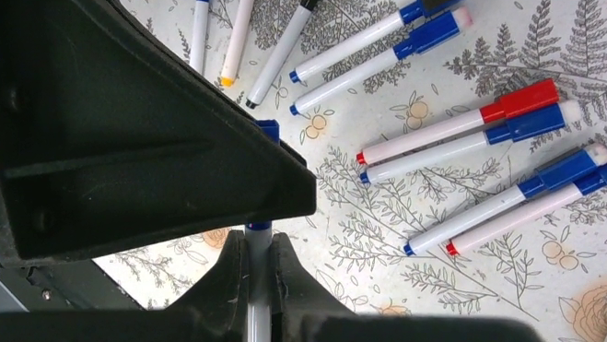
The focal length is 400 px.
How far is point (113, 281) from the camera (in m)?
0.376
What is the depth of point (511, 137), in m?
0.205
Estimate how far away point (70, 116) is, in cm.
9.8
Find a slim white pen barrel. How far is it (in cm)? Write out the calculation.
Position in the image: (389, 24)
Edge pixels: (297, 75), (401, 18)
Apparent size = sqrt((401 - 297)^2 + (75 - 18)^2) = 119 px
Physical size: about 6.7 cm
Distance from the camera = focal length * physical size / apparent size = 400 * 6.7 / 119 = 22.5 cm
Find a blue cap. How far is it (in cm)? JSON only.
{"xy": [577, 166], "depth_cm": 19.4}
